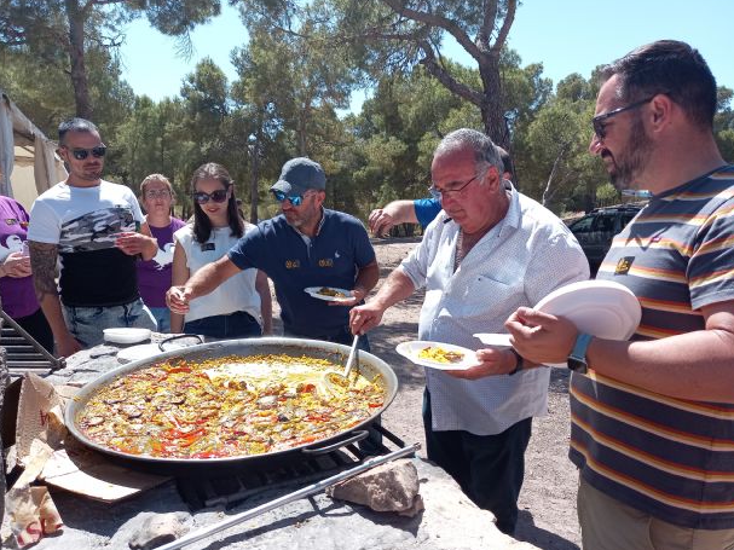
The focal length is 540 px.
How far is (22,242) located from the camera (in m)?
3.61

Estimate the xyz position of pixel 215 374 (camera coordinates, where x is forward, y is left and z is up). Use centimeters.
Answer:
(231, 65, -42)

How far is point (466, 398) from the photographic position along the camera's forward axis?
231 cm

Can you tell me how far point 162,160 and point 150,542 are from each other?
24.1 m

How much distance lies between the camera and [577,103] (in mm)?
23390

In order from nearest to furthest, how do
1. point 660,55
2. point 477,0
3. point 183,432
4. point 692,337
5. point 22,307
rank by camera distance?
1. point 692,337
2. point 660,55
3. point 183,432
4. point 22,307
5. point 477,0

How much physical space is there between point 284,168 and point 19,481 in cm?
197

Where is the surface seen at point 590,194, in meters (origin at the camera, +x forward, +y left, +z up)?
(27.88, -11.52, 4.17)

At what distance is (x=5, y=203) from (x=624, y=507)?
4096mm

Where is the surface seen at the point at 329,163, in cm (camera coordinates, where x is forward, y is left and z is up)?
(2223, 155, 458)

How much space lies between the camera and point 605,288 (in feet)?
4.31

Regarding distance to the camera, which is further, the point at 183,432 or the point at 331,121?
the point at 331,121

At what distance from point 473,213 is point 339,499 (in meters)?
1.23

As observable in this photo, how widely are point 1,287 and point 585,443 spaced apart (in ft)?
12.2

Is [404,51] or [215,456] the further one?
[404,51]

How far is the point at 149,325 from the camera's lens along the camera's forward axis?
143 inches

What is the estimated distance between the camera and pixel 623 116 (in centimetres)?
152

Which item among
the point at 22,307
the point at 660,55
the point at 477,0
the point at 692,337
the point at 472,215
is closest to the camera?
the point at 692,337

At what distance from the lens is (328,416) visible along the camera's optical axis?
1868mm

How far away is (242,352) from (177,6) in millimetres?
8526

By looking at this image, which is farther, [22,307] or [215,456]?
[22,307]

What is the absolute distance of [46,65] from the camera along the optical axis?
31.3ft

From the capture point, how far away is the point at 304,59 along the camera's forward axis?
39.0 feet
